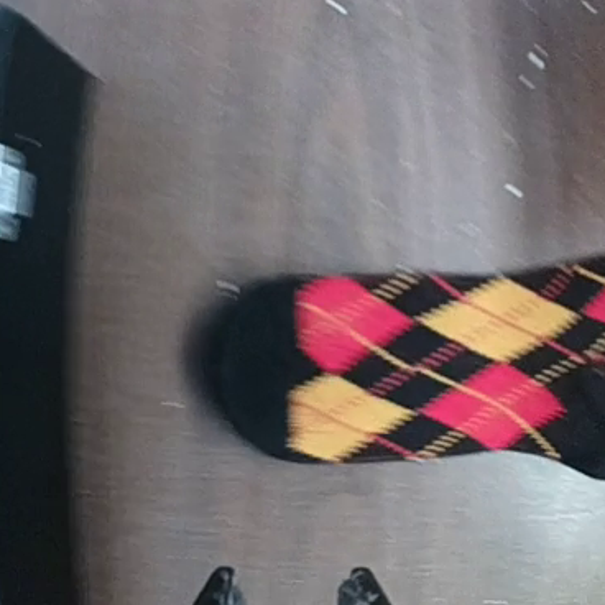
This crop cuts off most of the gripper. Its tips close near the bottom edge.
Q: Along the gripper's pointing direction, how far is the fingertip plane from the sock near (x=551, y=362), in inches? Round it.
A: Along where the gripper points, the separation between its tips and the sock near (x=551, y=362) is 5 inches.
Q: Which way, and how far, should the hand shift sideways to be centered on the sock near (x=551, y=362), in inches? Round it.
A: For the fingers to line up with the sock near (x=551, y=362), the hand should shift 4 inches to the right.
